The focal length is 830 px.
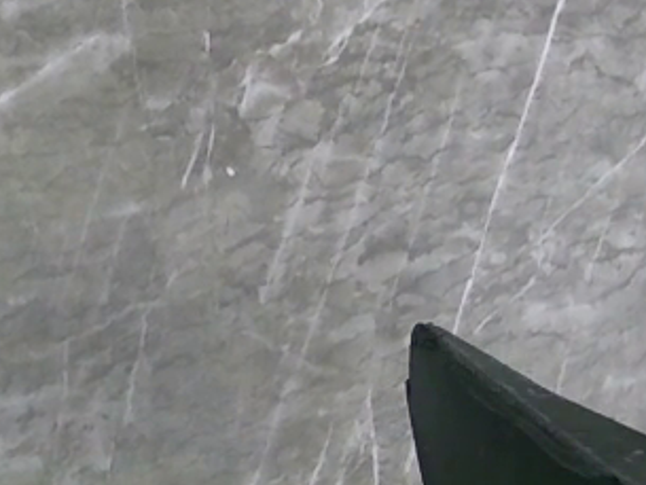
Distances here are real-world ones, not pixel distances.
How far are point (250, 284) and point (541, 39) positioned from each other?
0.196 metres

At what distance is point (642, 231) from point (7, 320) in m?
0.341

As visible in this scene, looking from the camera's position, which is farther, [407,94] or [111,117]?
[407,94]

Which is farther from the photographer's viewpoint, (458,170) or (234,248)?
(458,170)

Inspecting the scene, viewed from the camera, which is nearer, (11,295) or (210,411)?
(11,295)

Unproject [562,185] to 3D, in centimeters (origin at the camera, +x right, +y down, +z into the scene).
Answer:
(12.1, -3.0, 44.8)

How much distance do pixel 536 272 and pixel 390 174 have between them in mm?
103

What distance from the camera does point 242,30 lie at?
35.3 cm

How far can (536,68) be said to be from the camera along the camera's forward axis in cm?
43.3

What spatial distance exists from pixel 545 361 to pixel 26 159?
286 millimetres

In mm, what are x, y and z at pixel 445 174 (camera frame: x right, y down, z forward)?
(58, -33, 411)

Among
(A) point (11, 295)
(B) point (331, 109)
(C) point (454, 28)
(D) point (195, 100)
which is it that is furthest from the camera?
(C) point (454, 28)

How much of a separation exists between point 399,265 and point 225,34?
5.36 inches

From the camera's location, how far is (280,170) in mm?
368

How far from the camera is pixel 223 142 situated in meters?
0.354

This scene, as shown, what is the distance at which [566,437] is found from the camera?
9.8 cm

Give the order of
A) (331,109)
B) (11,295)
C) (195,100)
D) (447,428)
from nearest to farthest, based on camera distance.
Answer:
(447,428) < (11,295) < (195,100) < (331,109)

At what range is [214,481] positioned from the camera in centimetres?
36.6

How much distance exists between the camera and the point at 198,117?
1.139 ft

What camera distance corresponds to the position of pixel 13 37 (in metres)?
0.306

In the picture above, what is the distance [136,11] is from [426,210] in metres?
0.167

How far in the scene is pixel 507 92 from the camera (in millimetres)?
425

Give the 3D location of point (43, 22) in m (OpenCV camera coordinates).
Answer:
(-0.109, -0.086, 0.312)
